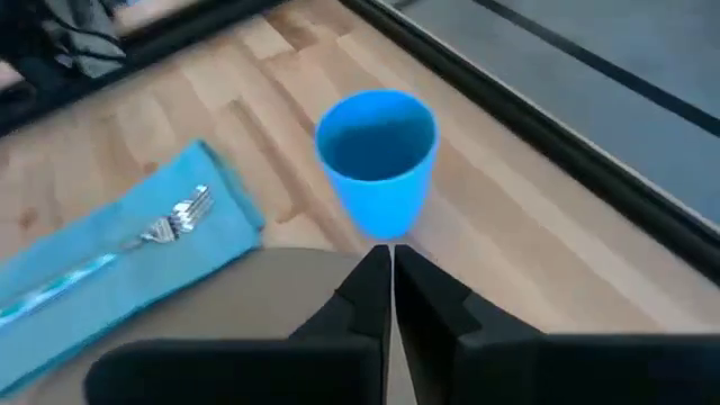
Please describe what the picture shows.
A black gripper is positioned above a wooden tabletop that holds a blue cup, a fork resting on a folded blue cloth, and a flat, rounded grey-brown item.
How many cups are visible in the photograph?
One cup
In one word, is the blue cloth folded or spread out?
Folded
Tell me the distance from the viewpoint to the surface at (95,48). (in cm) Roughly is fine. Number only.
45
